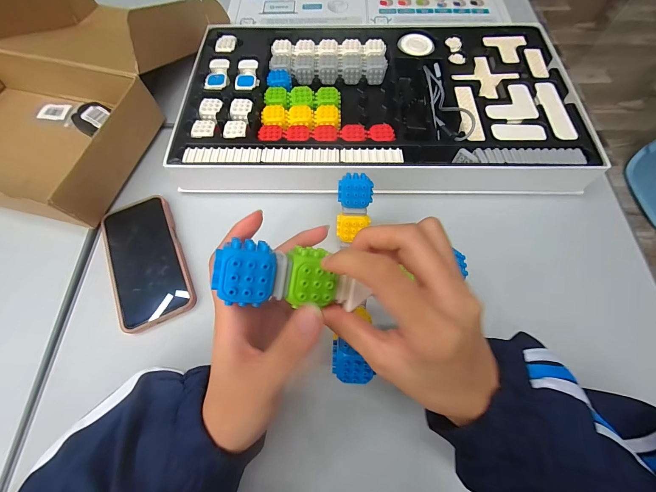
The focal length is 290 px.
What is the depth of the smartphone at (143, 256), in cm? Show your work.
Edge pixels: (126, 206), (161, 323)
Real size across the view ≈ 15.1 cm
Apparent size = sqrt((161 - 126)^2 + (323 - 206)^2) = 122 px
Depth = focal length * real size / apparent size = 290 * 15.1 / 122 = 35.9 cm
